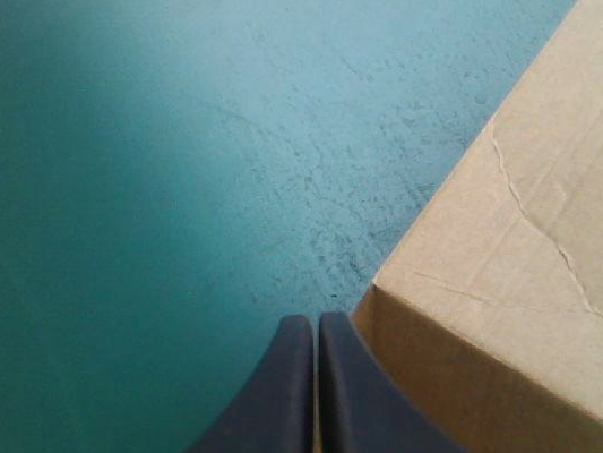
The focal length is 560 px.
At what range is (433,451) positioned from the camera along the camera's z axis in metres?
0.07

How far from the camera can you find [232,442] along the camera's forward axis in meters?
0.07

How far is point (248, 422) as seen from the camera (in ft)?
0.26

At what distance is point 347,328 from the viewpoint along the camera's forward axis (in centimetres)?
10.7

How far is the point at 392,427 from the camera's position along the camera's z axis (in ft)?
0.25

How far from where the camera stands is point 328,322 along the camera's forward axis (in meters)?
0.11
